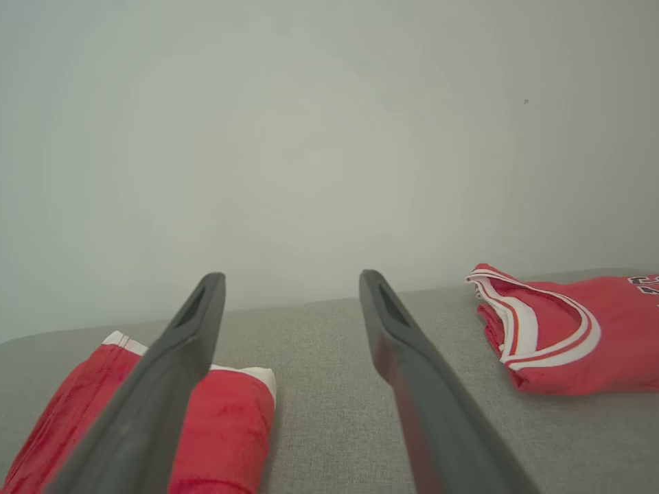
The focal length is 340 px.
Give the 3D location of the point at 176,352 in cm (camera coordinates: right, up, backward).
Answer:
(-3.6, -2.4, -7.4)

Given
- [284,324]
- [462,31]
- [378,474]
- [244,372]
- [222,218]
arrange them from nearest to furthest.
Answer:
1. [378,474]
2. [244,372]
3. [284,324]
4. [462,31]
5. [222,218]

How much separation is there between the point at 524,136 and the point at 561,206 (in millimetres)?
126

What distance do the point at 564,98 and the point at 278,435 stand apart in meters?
0.572

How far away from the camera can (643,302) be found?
0.968 ft

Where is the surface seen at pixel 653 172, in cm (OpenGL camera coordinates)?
(47.6, 10.9, -52.0)

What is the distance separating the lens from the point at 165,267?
64.2cm

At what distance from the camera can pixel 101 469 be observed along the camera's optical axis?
0.153 feet

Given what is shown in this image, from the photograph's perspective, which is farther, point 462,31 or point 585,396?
point 462,31

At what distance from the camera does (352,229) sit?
587mm

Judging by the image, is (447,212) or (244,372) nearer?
(244,372)

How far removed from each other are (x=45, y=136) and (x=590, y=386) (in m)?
0.843

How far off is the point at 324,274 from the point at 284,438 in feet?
1.269

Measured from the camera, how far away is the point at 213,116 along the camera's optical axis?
0.552 metres

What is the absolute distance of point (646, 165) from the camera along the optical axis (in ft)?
1.700

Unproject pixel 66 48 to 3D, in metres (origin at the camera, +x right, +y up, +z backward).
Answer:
(-0.439, 0.334, -0.542)

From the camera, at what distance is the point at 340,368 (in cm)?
31.2

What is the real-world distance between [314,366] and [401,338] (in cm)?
25.6

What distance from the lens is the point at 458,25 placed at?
490mm

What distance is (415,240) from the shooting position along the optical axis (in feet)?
1.914

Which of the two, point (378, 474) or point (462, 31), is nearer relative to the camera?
point (378, 474)

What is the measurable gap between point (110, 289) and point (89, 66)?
1.366ft

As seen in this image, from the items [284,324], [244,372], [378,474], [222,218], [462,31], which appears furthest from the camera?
[222,218]
